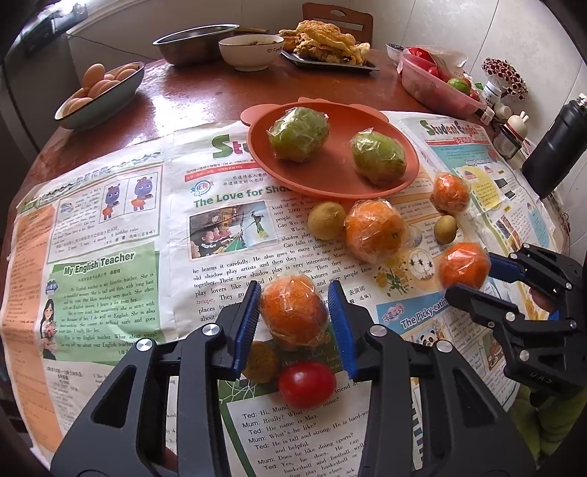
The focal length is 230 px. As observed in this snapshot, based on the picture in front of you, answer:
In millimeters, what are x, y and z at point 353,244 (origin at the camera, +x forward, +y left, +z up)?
(137, -37, -6)

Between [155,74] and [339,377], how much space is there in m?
0.566

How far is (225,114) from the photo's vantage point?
0.232 metres

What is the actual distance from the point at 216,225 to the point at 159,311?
72 mm

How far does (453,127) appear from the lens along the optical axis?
28.1 cm

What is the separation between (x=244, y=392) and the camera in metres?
0.104

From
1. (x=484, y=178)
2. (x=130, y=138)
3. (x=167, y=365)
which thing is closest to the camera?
(x=167, y=365)

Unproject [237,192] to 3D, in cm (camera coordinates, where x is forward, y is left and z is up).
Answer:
(17.1, 4.4, 3.3)

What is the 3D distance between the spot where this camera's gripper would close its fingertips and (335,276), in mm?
33

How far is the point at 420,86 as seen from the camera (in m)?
0.297

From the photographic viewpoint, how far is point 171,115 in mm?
229

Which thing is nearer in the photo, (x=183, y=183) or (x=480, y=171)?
(x=183, y=183)

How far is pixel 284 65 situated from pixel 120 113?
30.1cm

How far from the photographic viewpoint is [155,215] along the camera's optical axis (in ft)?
0.507

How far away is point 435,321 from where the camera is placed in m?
0.135

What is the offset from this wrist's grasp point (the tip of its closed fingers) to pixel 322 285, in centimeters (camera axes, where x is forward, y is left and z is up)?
(1.2, -1.9, 0.2)

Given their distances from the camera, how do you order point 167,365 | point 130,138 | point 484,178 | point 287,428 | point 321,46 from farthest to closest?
point 321,46, point 484,178, point 130,138, point 287,428, point 167,365

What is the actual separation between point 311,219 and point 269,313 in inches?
2.76

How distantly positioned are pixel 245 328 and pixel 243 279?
0.189 ft

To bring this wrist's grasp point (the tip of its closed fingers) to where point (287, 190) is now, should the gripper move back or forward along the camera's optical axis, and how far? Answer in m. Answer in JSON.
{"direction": "forward", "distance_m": 0.047}

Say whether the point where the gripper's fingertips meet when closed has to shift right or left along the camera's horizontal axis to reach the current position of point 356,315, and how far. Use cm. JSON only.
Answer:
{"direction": "right", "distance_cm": 2.7}

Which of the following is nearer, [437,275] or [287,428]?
[287,428]

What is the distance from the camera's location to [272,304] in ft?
0.336

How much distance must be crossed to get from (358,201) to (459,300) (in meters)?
0.098

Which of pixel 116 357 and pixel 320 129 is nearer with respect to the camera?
pixel 116 357

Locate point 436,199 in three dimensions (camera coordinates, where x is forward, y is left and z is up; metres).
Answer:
(0.186, -0.138, 0.034)

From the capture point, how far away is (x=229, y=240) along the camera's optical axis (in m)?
0.151
